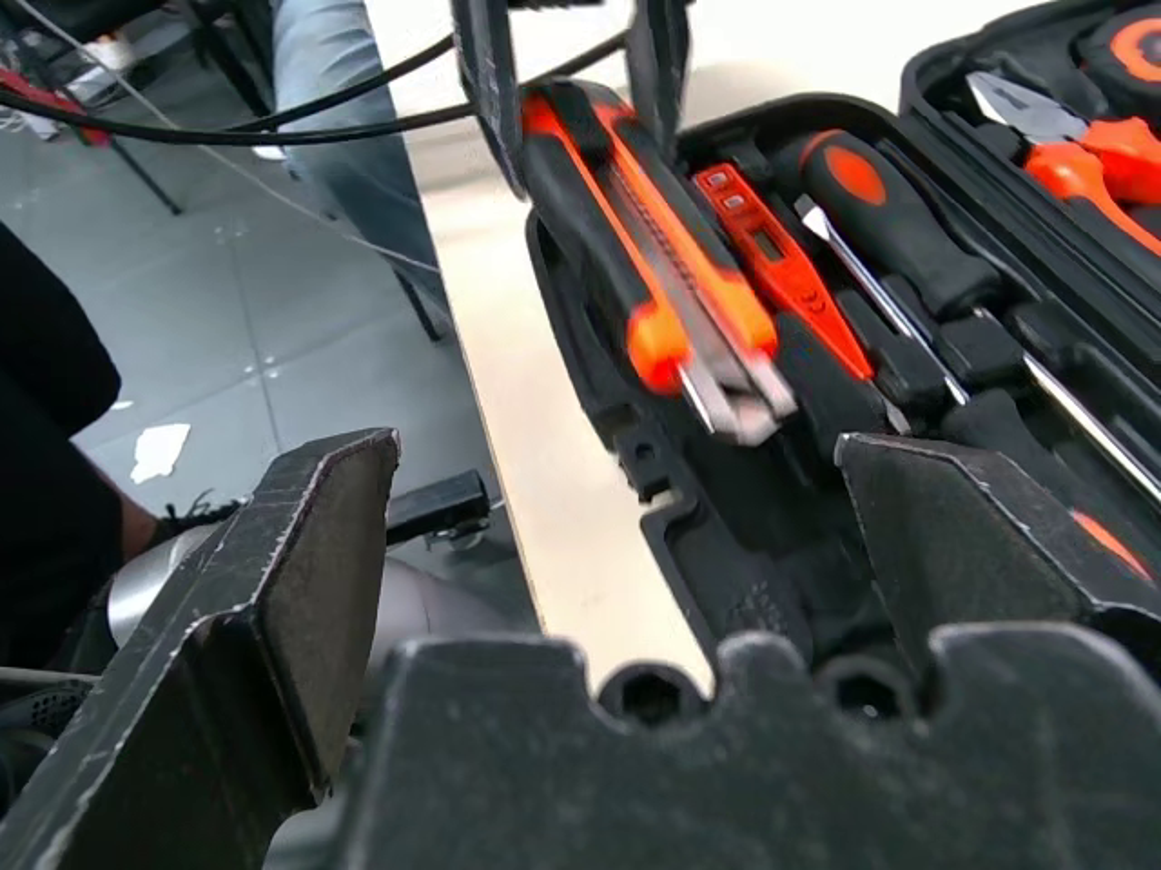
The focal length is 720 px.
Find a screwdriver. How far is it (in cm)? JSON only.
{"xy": [985, 421], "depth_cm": 19.1}
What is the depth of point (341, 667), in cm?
7.4
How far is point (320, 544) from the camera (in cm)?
7.1
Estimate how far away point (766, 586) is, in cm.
17.3
